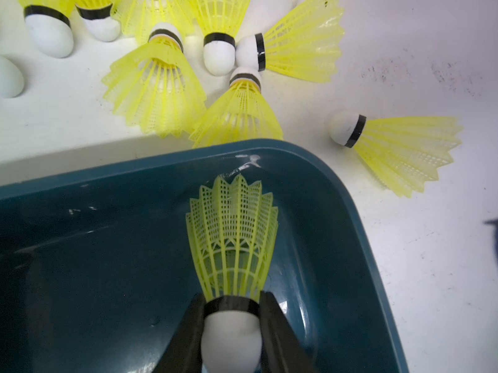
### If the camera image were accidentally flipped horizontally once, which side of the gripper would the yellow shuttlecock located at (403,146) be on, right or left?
left

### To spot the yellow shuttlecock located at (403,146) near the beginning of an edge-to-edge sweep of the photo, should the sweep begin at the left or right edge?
right

